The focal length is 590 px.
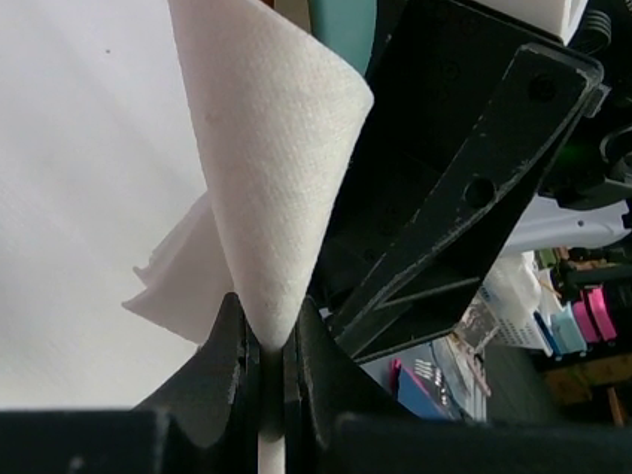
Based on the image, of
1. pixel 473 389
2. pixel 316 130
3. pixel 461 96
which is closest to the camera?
pixel 316 130

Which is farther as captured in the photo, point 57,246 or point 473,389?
point 473,389

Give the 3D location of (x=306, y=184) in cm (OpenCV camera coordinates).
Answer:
(-0.2, -0.8, 9.2)

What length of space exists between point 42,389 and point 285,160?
1.042ft

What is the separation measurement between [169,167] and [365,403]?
1.515 ft

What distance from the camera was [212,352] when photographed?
101 mm

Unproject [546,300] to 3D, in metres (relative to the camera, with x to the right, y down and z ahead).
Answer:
(0.452, 0.125, 1.174)

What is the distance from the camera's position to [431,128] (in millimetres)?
200

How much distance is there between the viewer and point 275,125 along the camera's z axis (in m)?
0.085

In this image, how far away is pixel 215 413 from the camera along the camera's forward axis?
0.074 meters

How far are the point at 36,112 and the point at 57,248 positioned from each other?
10.2 centimetres

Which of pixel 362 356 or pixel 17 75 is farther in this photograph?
pixel 17 75

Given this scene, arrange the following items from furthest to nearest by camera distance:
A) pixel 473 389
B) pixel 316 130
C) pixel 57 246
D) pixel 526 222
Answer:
pixel 473 389 → pixel 526 222 → pixel 57 246 → pixel 316 130

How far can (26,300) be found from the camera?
352 millimetres

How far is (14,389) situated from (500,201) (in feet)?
0.949

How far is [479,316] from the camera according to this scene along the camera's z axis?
1.037 metres

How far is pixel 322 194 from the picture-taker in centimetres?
9.6

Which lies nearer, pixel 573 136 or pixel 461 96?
pixel 461 96

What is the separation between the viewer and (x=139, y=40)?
537 millimetres

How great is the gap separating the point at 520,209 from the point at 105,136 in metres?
0.364

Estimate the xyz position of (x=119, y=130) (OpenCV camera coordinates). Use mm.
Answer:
(-162, -88, 475)

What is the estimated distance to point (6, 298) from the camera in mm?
341

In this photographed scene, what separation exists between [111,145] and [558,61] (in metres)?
0.378
